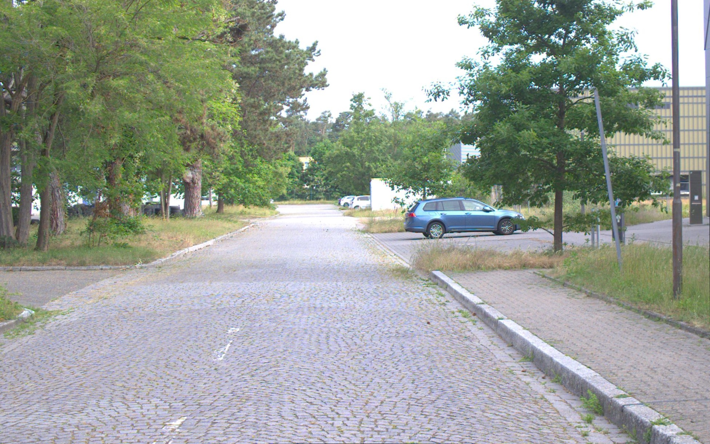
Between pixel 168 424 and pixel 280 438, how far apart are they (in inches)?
33.3

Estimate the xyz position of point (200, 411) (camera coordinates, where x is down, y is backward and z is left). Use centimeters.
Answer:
(135, -892, 107)

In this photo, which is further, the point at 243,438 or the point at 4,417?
the point at 4,417

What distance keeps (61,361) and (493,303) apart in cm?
685

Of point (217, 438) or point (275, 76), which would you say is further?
point (275, 76)

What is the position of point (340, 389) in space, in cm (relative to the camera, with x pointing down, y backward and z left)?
(134, -996, 9)

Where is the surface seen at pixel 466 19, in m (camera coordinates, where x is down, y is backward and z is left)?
(-4.25, -27.40, -2.47)

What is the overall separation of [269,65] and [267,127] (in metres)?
3.33

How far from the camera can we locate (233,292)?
2004cm

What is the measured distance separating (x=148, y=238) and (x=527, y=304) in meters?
21.6

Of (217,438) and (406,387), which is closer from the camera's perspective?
(217,438)

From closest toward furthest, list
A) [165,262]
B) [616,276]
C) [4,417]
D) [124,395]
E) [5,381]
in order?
1. [4,417]
2. [124,395]
3. [5,381]
4. [616,276]
5. [165,262]

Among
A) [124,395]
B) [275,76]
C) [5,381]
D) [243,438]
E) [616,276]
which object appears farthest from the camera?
[275,76]

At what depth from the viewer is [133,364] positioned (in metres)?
11.8

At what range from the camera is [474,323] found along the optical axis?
1595cm

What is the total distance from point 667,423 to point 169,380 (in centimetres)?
432

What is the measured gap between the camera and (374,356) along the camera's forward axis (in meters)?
12.3

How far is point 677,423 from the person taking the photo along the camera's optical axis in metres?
8.15

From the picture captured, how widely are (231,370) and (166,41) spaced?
2069cm

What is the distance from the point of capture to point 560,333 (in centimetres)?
1350

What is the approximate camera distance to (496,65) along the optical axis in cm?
2396

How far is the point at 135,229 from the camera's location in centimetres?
3355

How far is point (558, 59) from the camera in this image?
2719cm
